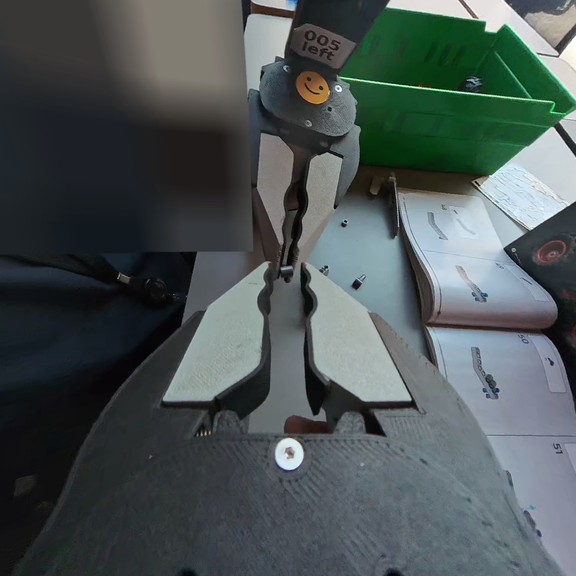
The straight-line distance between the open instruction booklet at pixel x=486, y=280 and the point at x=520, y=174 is 25.7 cm.
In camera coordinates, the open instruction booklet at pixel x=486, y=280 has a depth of 24.8 cm.
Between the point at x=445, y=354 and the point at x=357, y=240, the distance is 14.8 cm.
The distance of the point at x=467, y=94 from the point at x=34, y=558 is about 40.4 cm.
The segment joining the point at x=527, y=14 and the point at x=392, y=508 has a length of 189.2 cm.
